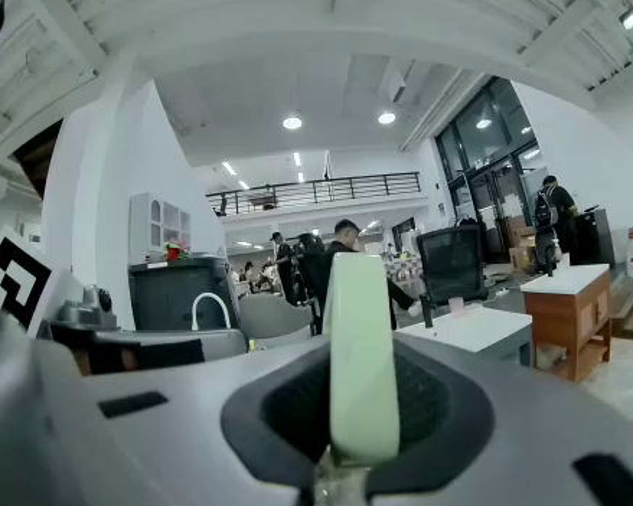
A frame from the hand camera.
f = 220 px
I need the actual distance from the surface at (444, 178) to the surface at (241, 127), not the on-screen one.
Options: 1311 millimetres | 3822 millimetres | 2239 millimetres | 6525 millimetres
6525 millimetres
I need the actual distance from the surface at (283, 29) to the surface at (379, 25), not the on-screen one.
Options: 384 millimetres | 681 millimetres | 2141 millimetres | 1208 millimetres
681 millimetres
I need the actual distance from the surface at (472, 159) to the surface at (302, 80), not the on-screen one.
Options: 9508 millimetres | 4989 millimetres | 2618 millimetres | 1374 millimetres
4989 millimetres
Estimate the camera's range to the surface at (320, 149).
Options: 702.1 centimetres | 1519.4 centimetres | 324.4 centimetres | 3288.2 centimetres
702.1 centimetres
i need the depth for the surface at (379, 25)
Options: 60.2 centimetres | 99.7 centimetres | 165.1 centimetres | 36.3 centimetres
99.7 centimetres
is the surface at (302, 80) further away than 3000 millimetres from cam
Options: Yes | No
Yes
